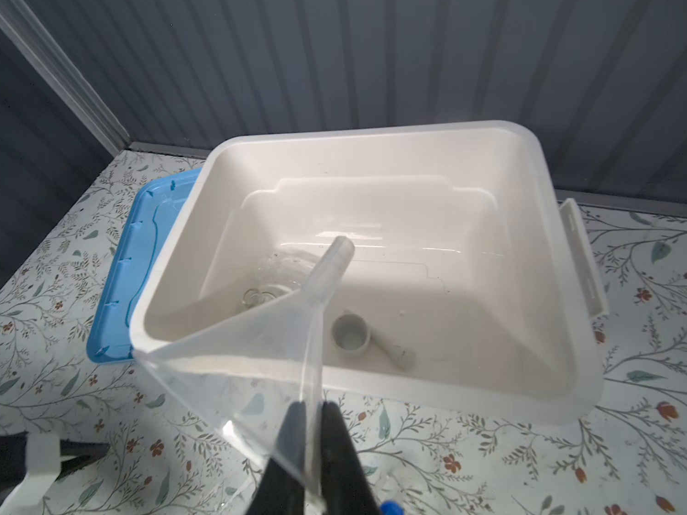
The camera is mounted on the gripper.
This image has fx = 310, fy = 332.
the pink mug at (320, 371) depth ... no pink mug in view
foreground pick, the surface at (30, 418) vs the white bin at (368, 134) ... the white bin at (368, 134)
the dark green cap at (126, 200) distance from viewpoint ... dark green cap not visible
